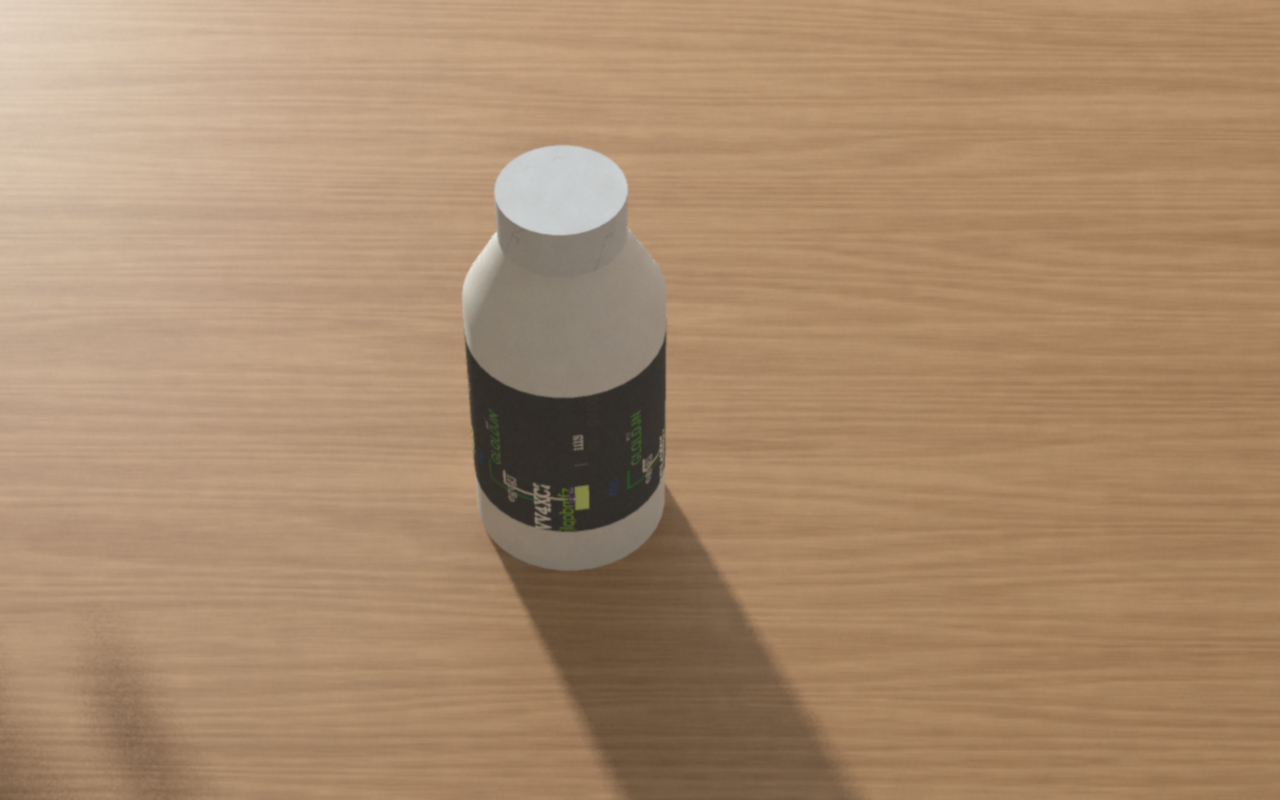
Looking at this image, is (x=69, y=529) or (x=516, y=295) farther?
(x=69, y=529)

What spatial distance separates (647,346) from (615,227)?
0.034 meters

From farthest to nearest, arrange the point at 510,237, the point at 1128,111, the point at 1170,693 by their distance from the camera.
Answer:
1. the point at 1128,111
2. the point at 1170,693
3. the point at 510,237

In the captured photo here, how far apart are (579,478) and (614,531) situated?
25 mm

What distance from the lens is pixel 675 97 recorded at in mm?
752

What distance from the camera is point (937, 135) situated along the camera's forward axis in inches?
29.14

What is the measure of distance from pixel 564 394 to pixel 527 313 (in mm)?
22

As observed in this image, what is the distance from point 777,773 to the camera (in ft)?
1.923

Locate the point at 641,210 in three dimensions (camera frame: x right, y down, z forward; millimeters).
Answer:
(0, -54, 718)

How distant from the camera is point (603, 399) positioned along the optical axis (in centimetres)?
58.5

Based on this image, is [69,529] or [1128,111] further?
[1128,111]

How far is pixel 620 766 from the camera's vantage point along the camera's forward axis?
588 mm

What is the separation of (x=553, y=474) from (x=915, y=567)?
0.096m

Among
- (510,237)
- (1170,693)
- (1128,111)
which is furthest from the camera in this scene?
(1128,111)

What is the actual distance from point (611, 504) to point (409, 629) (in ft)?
0.191

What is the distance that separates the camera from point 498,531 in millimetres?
629

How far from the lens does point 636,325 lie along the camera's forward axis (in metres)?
0.578

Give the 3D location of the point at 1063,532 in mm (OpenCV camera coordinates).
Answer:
(107, 33, 636)

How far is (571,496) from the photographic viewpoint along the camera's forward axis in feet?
1.992

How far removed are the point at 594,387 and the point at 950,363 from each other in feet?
0.441

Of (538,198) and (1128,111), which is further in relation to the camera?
(1128,111)

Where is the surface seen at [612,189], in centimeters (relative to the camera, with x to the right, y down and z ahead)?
(-0.6, -4.7, 56.7)

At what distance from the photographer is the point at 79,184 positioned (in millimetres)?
726
